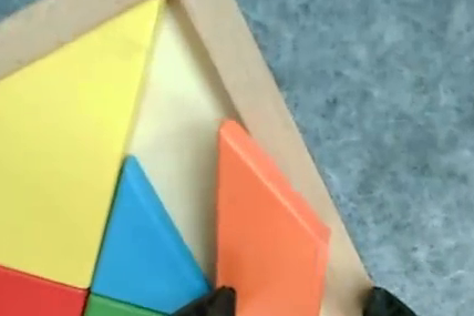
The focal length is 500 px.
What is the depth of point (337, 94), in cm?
11.3
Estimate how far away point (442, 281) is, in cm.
13.1
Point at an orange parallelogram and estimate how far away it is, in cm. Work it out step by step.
Position in the image: (271, 254)
Edge pixels: (216, 259), (327, 259)
Apparent size = 327 - 216 = 111 px
True size ≈ 2.8 cm
Distance from the camera = focal length * true size / apparent size = 500 * 2.8 / 111 = 12.6 cm
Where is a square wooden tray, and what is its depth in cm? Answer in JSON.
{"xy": [250, 71], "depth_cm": 10.4}
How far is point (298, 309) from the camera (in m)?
0.120
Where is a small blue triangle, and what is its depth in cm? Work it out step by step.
Position in the image: (148, 250)
Edge pixels: (95, 268), (172, 222)
Apparent size = sqrt((172 - 95)^2 + (268 - 222)^2) = 90 px
True size ≈ 2.1 cm
Distance from the camera = focal length * true size / apparent size = 500 * 2.1 / 90 = 11.7 cm
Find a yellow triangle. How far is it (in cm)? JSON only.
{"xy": [33, 153], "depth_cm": 10.7}
